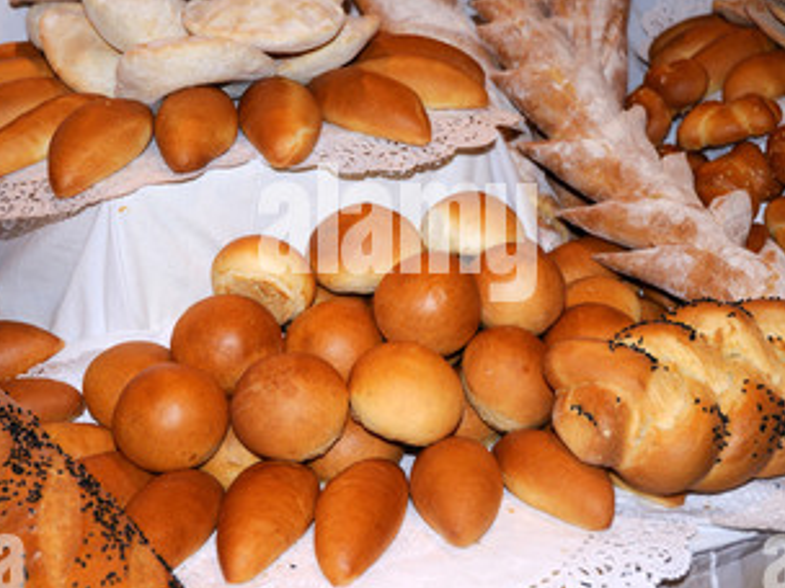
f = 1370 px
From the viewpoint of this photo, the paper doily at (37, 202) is 38.1 inches away.
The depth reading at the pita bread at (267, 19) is 39.2 inches.
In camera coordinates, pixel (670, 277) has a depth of 41.0 inches.
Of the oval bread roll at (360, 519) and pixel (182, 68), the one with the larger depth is pixel (182, 68).
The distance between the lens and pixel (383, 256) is 37.4 inches.
